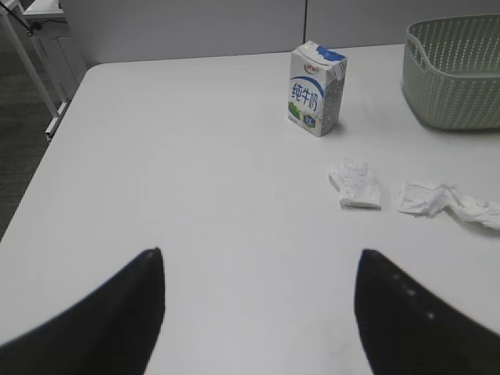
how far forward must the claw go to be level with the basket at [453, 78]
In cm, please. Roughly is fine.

Estimated 38 cm.

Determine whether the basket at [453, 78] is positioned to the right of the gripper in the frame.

yes

